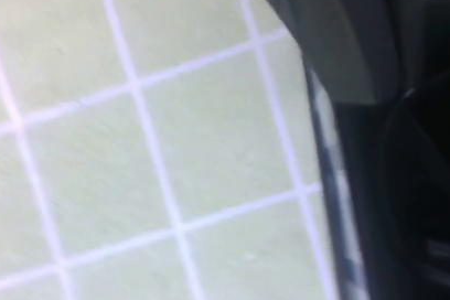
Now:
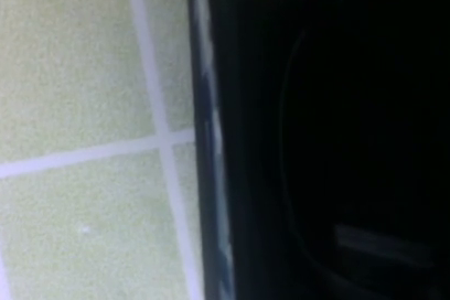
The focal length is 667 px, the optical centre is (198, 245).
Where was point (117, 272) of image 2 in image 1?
[274, 284]
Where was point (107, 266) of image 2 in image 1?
[267, 280]
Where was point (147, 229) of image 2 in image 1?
[292, 253]
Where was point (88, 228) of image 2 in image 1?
[252, 256]
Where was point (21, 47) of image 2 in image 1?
[200, 143]
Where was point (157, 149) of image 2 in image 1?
[294, 198]
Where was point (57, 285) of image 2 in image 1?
[235, 295]
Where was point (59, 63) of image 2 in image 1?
[225, 150]
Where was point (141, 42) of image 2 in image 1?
[278, 130]
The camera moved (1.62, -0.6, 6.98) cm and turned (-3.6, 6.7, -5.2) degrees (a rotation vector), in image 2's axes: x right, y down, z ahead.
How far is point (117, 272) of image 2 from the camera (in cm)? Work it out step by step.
Same point in image 1: (274, 284)
Lens distortion: small
Corrected for the turn = (274, 284) rotated by (3.6, -6.7, 5.2) degrees = (194, 245)
Parallax in x = 194 - 117 = 77 px
Pixels from centre = 194 - 198 = -4 px
Depth = (focal length * move right - pixels from centre * move ahead) / parallax = (667 * 1.62 - (-4) * 6.98) / 77 = (1080.54 - (-27.92)) / 77 = 1108.46 / 77 = 14.4 cm
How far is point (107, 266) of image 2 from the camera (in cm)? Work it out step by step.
Same point in image 1: (267, 280)
Lens distortion: small
Corrected for the turn = (267, 280) rotated by (3.6, -6.7, 5.2) degrees = (187, 241)
Parallax in x = 187 - 107 = 80 px
Pixels from centre = 187 - 198 = -11 px
Depth = (focal length * move right - pixels from centre * move ahead) / parallax = (667 * 1.62 - (-11) * 6.98) / 80 = (1080.54 - (-76.78)) / 80 = 1157.32 / 80 = 14.5 cm
